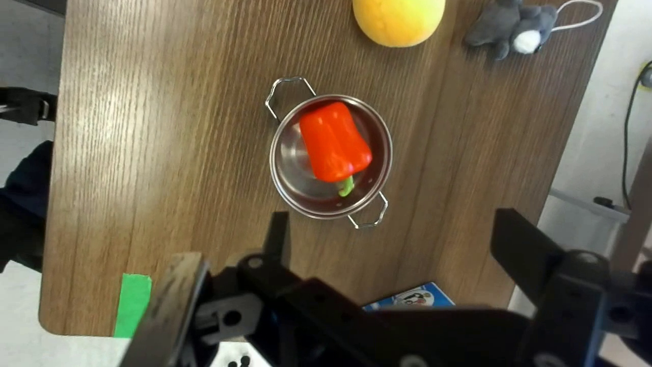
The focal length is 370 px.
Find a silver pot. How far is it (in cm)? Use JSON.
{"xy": [308, 194], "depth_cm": 32.0}
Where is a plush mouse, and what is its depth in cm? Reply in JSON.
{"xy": [533, 29], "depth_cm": 27.3}
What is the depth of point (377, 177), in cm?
30.7
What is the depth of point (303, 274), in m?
0.347
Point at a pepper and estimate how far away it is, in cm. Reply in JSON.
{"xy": [338, 149], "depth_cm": 27.8}
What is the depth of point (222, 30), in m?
0.278
